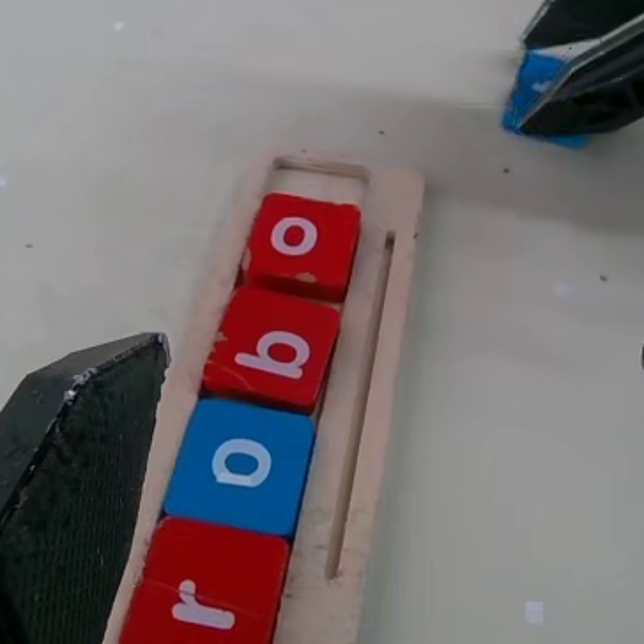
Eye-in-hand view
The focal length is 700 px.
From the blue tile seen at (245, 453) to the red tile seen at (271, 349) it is 3.0 cm.
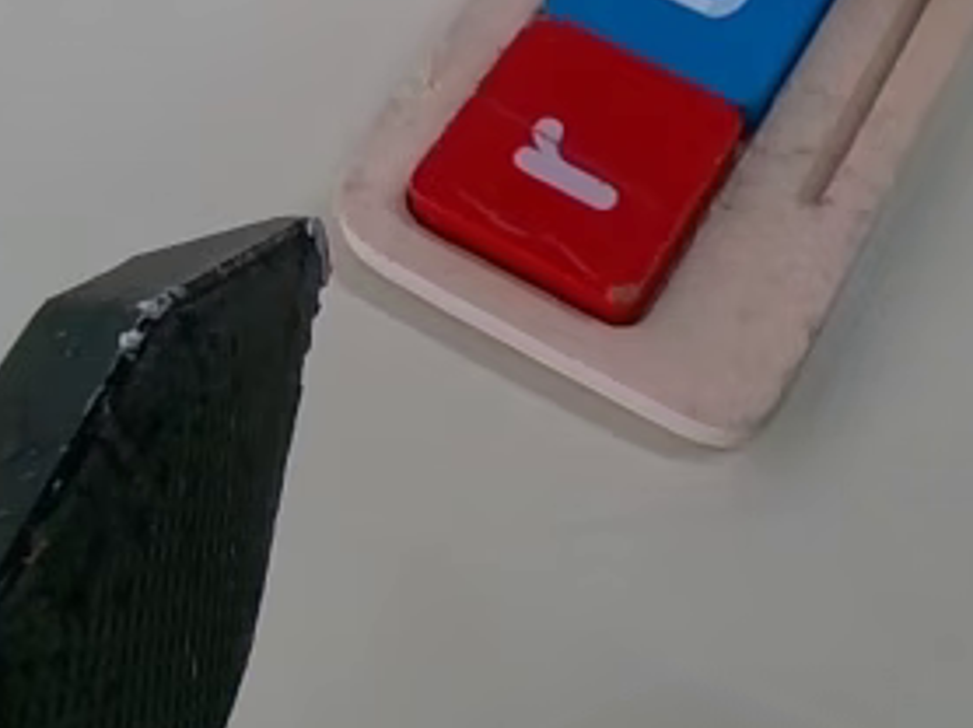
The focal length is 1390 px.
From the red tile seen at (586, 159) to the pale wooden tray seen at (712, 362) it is 2.9 cm.
